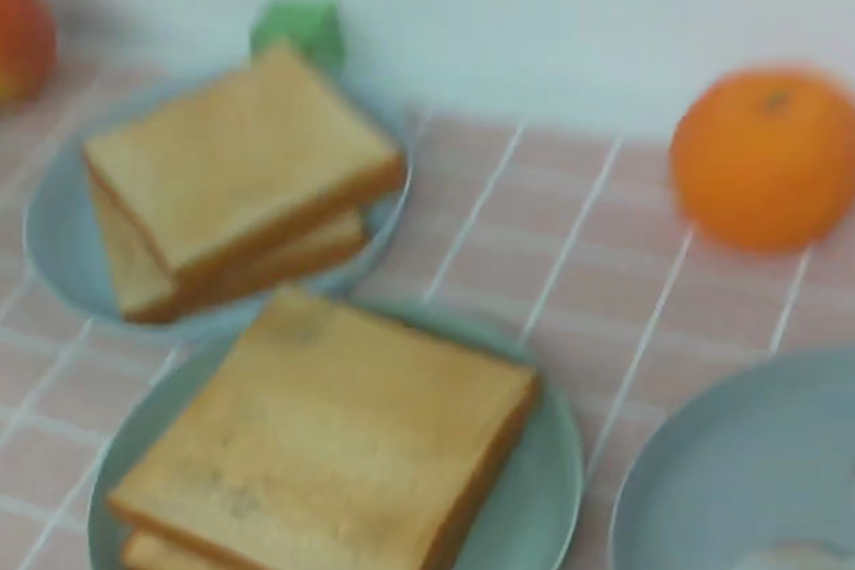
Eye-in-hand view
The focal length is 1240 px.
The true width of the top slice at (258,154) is 4.5 in.
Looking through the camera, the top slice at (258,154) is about 22.1 in away.
